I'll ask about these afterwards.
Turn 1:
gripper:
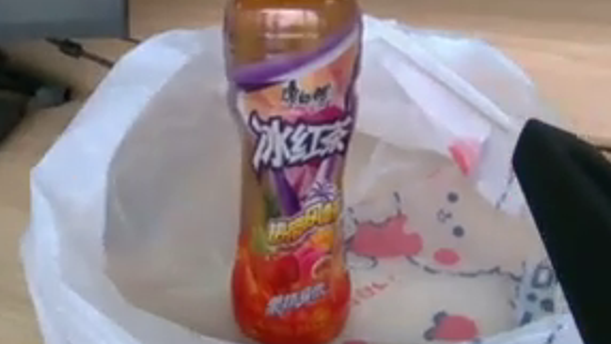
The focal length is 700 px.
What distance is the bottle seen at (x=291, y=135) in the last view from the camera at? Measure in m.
about 0.327 m
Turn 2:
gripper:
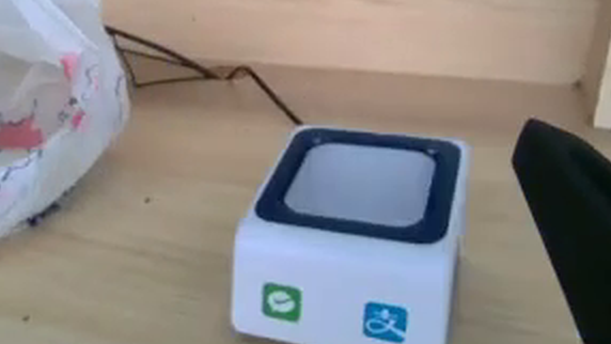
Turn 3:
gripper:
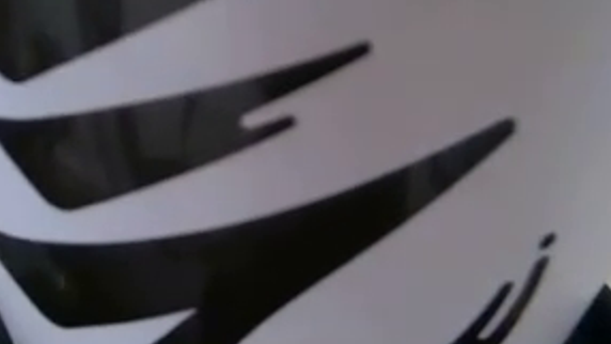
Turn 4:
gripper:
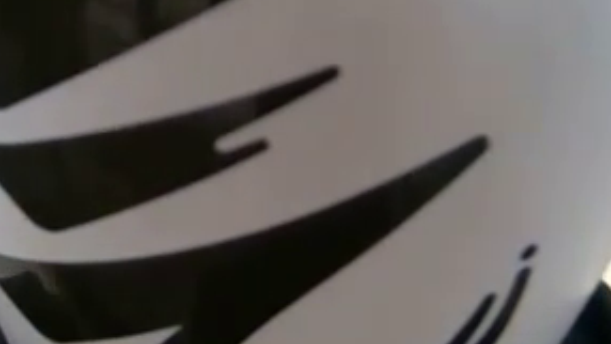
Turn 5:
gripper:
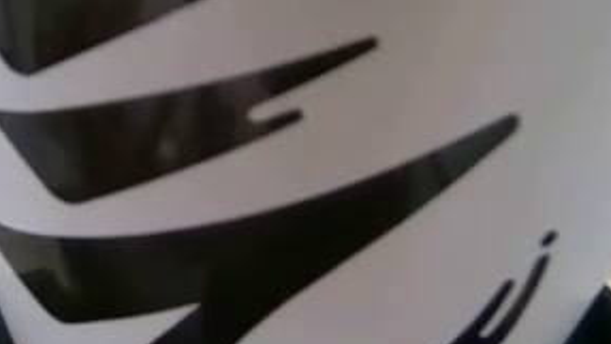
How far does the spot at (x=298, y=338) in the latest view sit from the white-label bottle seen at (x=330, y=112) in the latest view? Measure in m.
about 0.022 m
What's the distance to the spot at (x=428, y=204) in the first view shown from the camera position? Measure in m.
about 0.483 m
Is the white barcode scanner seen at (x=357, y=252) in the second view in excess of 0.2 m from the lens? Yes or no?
yes
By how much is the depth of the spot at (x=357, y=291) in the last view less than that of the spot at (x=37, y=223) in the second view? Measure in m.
0.372 m
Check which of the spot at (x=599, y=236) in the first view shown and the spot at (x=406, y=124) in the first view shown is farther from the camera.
the spot at (x=406, y=124) in the first view shown
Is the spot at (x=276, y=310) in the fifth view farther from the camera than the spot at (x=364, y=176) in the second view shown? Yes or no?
no
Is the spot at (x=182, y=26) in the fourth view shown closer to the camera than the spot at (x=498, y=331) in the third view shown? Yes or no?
yes
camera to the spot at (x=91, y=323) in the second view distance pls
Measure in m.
about 0.342 m
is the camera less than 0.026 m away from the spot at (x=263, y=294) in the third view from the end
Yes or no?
no
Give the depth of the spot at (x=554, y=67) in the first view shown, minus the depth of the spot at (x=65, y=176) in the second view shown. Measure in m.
0.210 m
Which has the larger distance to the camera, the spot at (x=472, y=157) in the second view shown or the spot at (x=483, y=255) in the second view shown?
the spot at (x=472, y=157) in the second view shown
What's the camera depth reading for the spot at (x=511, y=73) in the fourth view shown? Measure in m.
about 0.053 m
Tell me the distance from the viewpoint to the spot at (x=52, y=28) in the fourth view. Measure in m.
about 0.049 m
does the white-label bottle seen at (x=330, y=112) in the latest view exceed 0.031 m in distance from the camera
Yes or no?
yes
